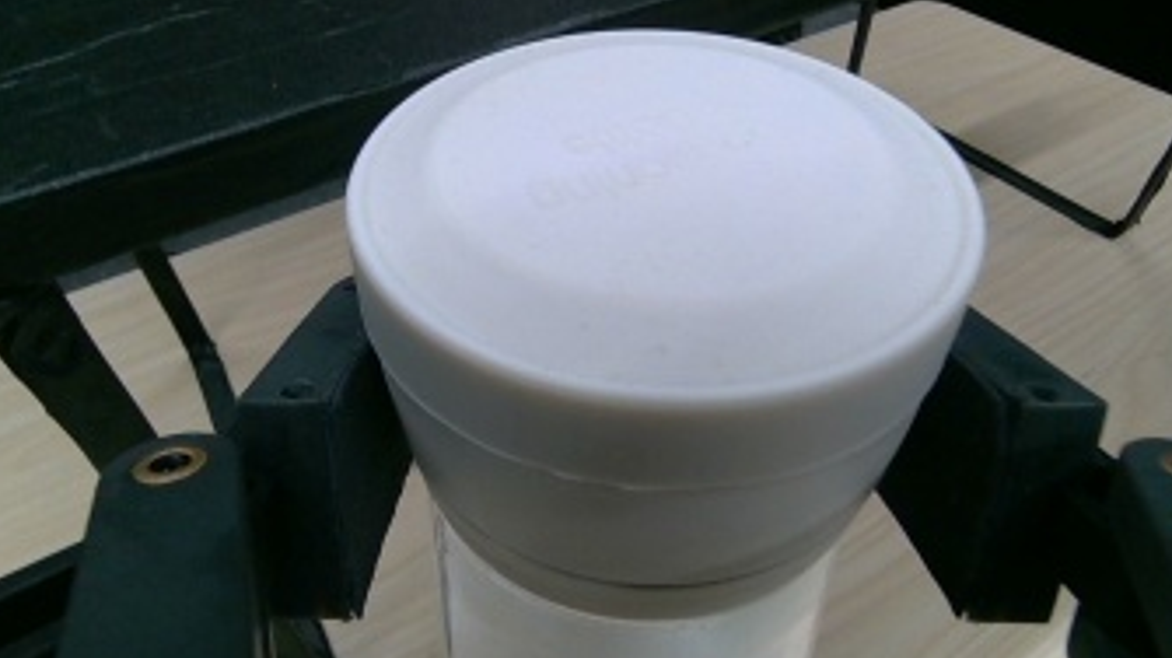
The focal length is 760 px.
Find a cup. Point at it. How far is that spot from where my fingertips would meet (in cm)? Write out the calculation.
Where the fingertips would meet: pixel (628, 330), depth ≈ 11.4 cm
Cup: pixel (669, 229), depth ≈ 6.5 cm
Ahead = object depth − fingertip depth = 6.5 − 11.4 = -4.9 cm
Right of the fingertips ≈ 0.0 cm
Down from the fingertips ≈ -1.2 cm
Total distance = √(ahead² + right² + down²) = √((-4.9)² + 0.0² + (-1.2)²) = 5.0 cm
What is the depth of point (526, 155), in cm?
7.3
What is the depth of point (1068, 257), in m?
0.392
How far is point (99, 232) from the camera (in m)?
0.118
